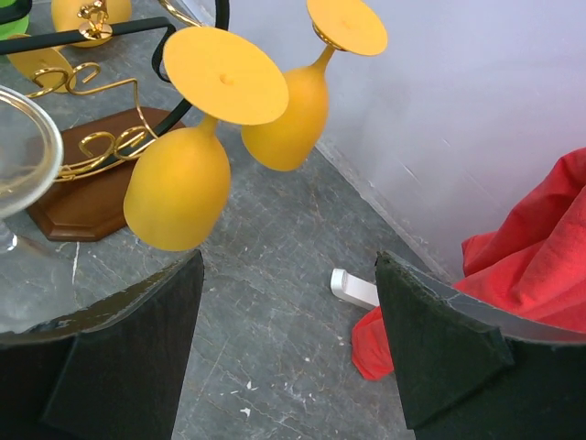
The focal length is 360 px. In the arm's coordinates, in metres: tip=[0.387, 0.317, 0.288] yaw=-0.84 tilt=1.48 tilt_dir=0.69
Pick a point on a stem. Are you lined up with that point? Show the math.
Stem: pixel (5, 242)
Spot straight below the gripper: (180, 374)
Error right in the image ≈ -0.189 m
Error up in the image ≈ 0.107 m
Image right, in the arm's axes = (cos(yaw), sin(yaw)) = (cos(-0.84), sin(-0.84)) = (0.667, -0.745)
Image up, in the arm's axes = (-sin(yaw), cos(yaw)) = (0.745, 0.667)
Move = error right * image right + error up * image up = -0.189 * (0.667, -0.745) + 0.107 * (0.745, 0.667) = (-0.046, 0.212) m
New position = tip + move = (0.387, 0.317) + (-0.046, 0.212) = (0.341, 0.529) m
Length of the move = sqrt((-0.046)^2 + 0.212^2) = 0.217 m
Lined up (within 0.02 m)? 0.217 >= 0.02, so no
